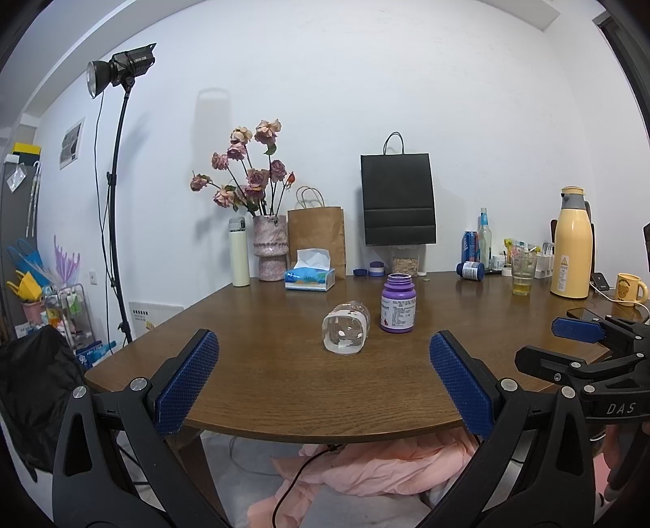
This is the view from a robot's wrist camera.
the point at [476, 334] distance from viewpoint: 36.9 centimeters.
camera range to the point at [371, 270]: 93.2 centimeters.
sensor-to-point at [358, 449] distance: 25.4 centimeters.
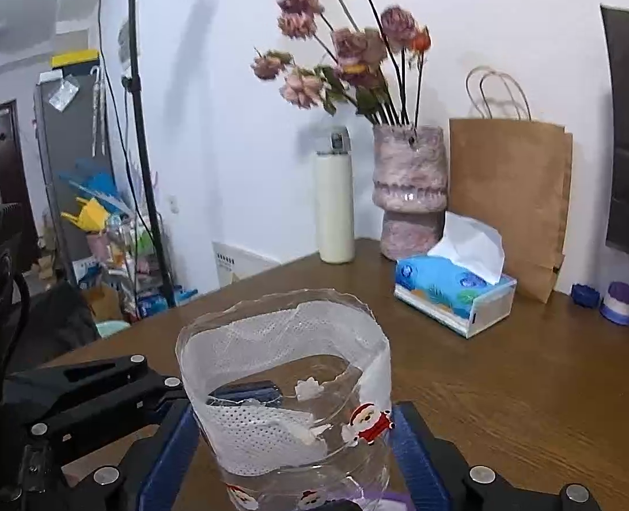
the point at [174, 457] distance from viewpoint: 7.9 centimeters.
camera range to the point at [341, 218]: 60.0 centimeters.
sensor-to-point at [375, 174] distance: 59.5 centimeters.
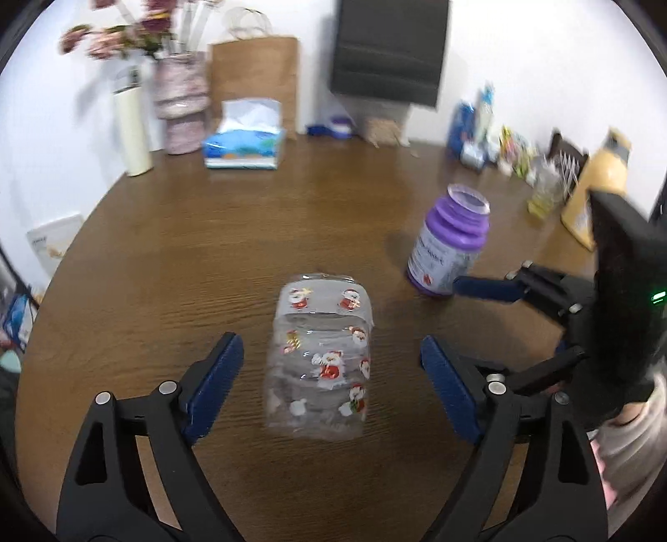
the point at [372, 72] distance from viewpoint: 43.5 centimeters.
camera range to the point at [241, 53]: 39.4 centimeters.
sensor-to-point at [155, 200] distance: 33.0 centimeters.
